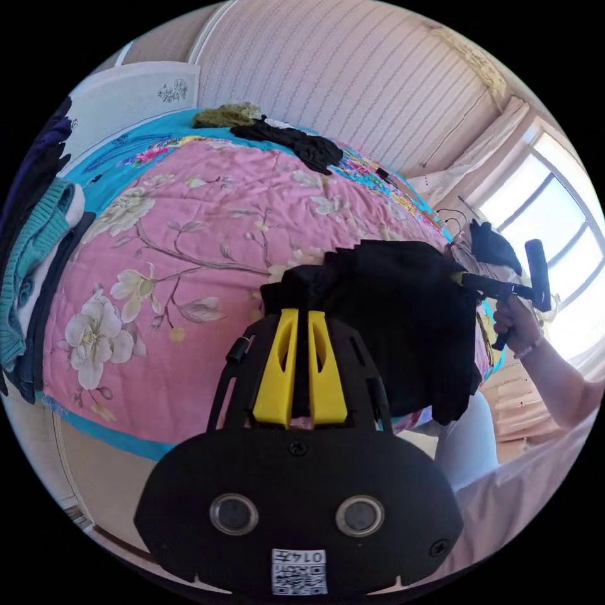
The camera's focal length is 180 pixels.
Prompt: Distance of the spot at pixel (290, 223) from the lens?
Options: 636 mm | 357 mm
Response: 357 mm

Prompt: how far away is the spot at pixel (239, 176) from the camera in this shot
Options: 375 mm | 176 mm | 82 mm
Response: 375 mm

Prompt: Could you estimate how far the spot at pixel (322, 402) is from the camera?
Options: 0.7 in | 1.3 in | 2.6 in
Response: 2.6 in

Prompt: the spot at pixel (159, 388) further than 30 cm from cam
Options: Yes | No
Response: No

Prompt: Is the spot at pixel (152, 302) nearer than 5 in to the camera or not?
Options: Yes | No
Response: No

